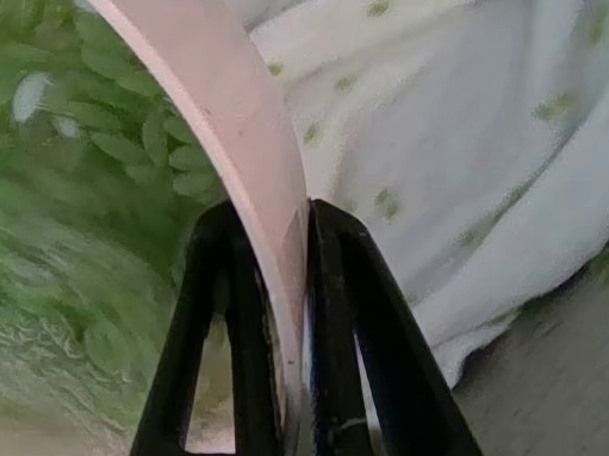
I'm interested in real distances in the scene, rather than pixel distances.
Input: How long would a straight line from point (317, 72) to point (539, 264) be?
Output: about 124mm
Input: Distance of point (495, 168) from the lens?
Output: about 334mm
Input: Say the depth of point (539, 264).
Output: about 338mm
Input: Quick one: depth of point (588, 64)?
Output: about 314mm
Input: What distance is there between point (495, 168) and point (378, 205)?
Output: about 52mm
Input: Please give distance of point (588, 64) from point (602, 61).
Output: about 5mm
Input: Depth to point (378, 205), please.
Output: about 351mm
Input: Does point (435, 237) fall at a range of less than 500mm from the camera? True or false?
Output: true
